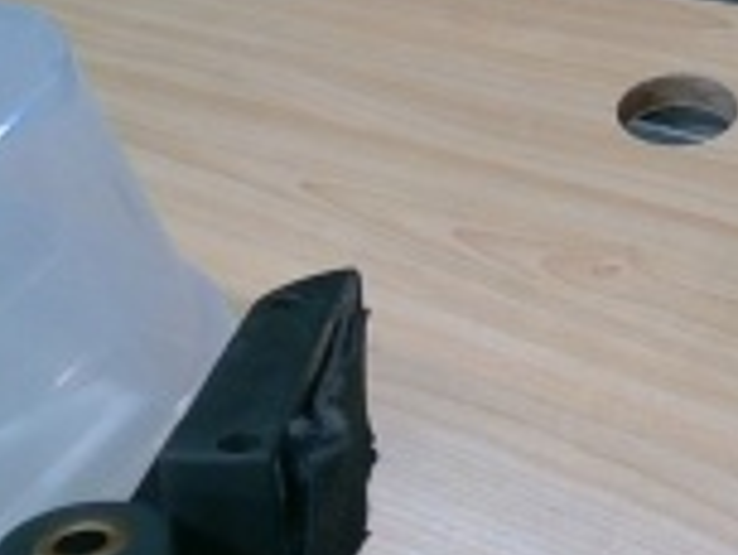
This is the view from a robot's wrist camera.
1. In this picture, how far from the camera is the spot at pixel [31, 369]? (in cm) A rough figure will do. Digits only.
18
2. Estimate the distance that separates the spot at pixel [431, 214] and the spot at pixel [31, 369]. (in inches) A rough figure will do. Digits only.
10
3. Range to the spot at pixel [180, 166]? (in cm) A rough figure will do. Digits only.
47
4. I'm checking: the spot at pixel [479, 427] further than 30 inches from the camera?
no
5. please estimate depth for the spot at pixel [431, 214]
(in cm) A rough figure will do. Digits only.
41
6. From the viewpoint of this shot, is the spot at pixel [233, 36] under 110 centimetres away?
yes
